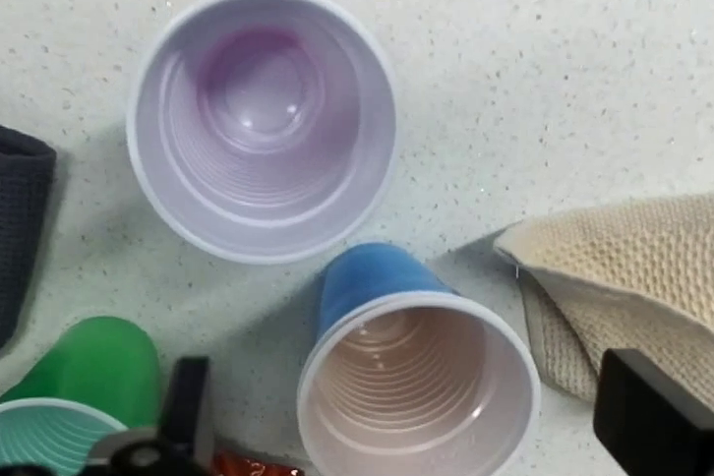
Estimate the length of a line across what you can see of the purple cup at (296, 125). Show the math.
Physical size ≈ 9.4 cm
Edge pixels: (127, 125), (395, 125)
Apparent size = 395 − 127 = 268 px
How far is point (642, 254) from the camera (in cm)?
34.4
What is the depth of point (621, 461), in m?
0.150
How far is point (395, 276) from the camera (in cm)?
28.6
